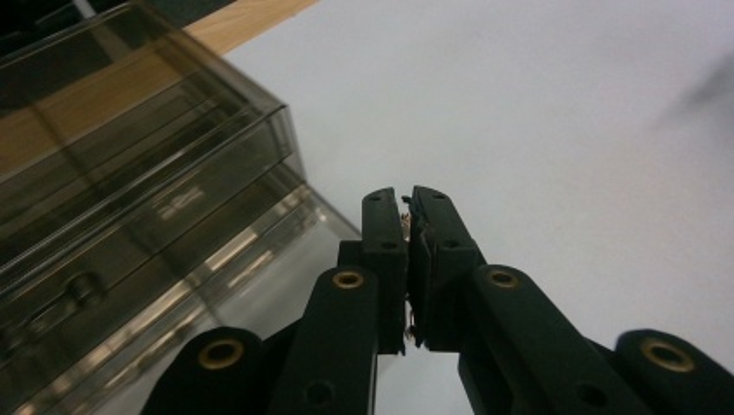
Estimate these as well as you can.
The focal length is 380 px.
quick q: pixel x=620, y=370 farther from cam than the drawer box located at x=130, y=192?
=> No
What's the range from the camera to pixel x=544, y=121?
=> About 0.294 m
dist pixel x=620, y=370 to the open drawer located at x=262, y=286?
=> About 0.201 m
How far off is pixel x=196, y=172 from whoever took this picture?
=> About 0.154 m
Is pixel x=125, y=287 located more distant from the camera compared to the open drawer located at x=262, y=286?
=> No
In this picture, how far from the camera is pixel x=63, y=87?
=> About 0.200 m
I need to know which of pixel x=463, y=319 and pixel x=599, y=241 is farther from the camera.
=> Pixel x=599, y=241
